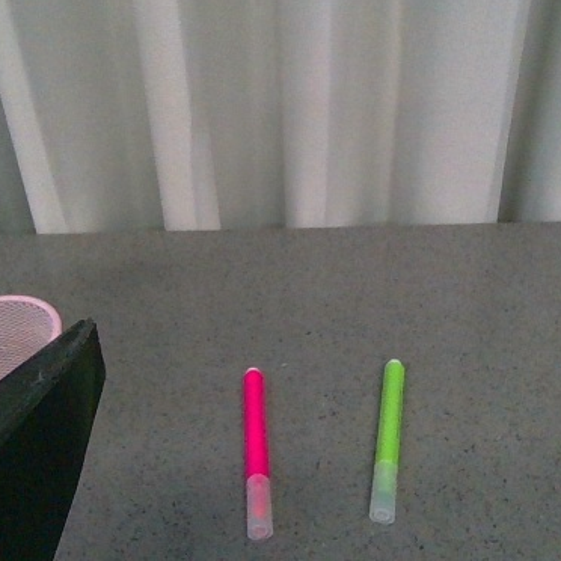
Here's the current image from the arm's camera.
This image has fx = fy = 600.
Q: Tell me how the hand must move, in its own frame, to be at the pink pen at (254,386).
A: 3.6 cm to the left, 28.0 cm down, 25.3 cm forward
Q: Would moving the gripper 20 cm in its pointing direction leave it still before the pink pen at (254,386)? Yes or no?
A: yes
